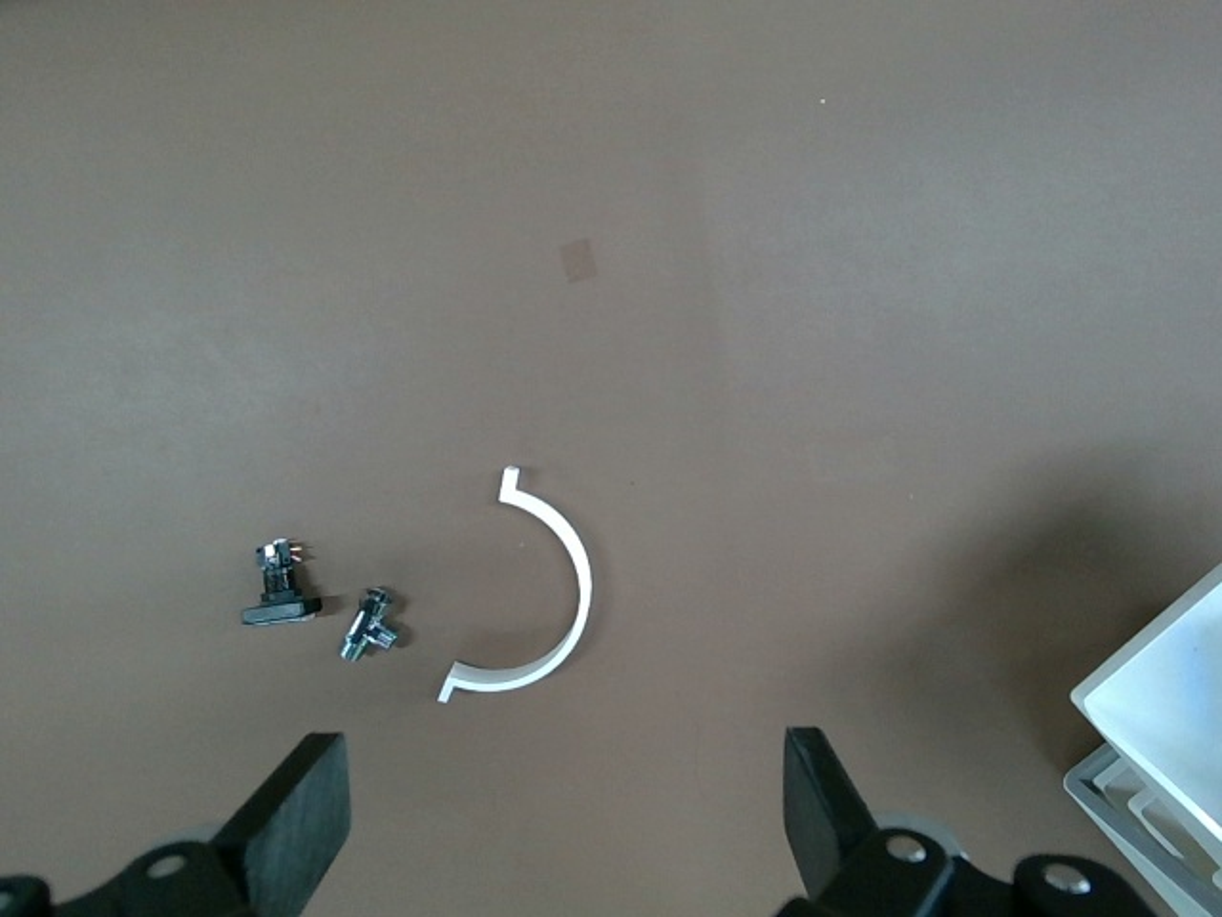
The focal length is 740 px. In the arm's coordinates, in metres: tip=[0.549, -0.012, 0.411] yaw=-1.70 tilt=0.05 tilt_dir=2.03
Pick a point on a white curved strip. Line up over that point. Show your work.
White curved strip: pixel (464, 677)
Spot straight below the gripper: (625, 485)
Error right in the picture ~ -0.129 m
Error up in the picture ~ -0.147 m
Picture right, in the arm's axes = (cos(yaw), sin(yaw)) = (cos(-1.70), sin(-1.70)) = (-0.129, -0.992)
Picture up, in the arm's axes = (-sin(yaw), cos(yaw)) = (0.992, -0.129)
Move = error right * picture right + error up * picture up = -0.129 * (-0.129, -0.992) + (-0.147) * (0.992, -0.129) = (-0.129, 0.147) m
Goal = tip + move = (0.549, -0.012) + (-0.129, 0.147) = (0.420, 0.135) m
Length of the move = sqrt((-0.129)**2 + 0.147**2) = 0.196 m
Lined up before moving (within 0.02 m)? 0.196 >= 0.02, so no
